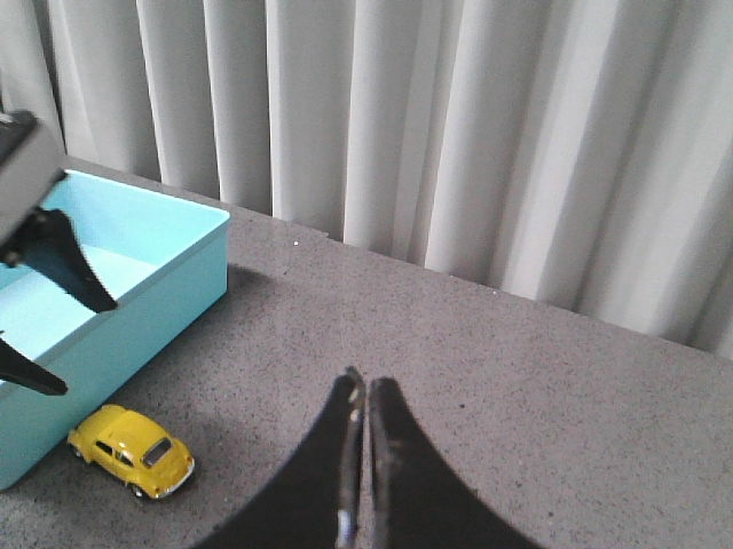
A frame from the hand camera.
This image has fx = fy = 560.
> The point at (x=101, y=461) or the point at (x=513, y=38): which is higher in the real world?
The point at (x=513, y=38)
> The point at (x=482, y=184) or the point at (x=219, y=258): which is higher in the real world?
The point at (x=482, y=184)
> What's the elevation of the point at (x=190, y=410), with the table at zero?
0.0 cm
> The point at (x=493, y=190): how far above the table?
12.0 cm
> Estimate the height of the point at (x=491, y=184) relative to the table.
12.7 cm
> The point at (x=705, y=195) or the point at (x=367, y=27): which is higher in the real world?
The point at (x=367, y=27)
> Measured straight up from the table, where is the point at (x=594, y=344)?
0.0 cm
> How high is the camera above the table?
40.2 cm
